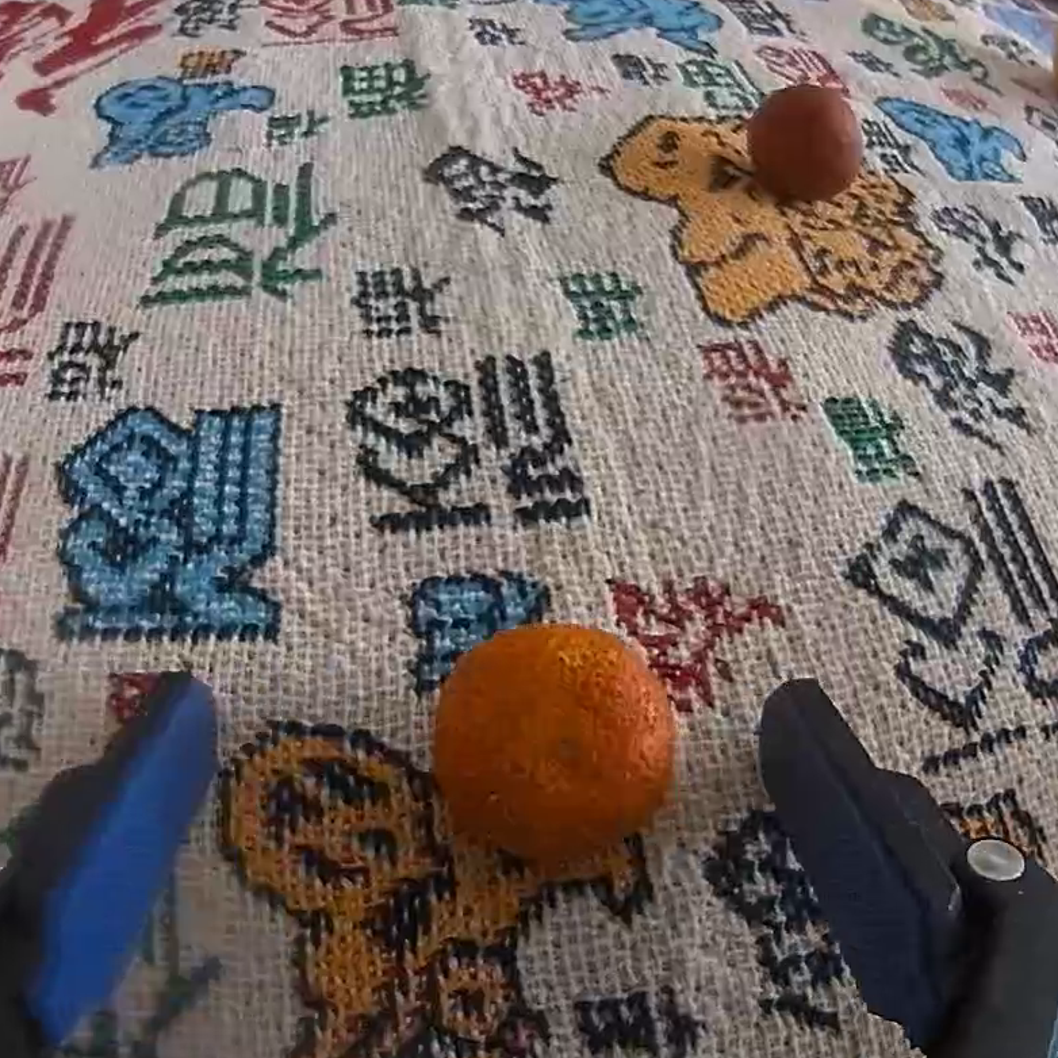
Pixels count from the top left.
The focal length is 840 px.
### How far does the darker brown-orange fruit @ 805,140 lie from the point of view of this shot?
(A) 10 centimetres (B) 19 centimetres (C) 5 centimetres
(B)

### Judging by the image, how wide do you think the orange @ 549,719 is, in centimeters? No need to be exact.
3 centimetres

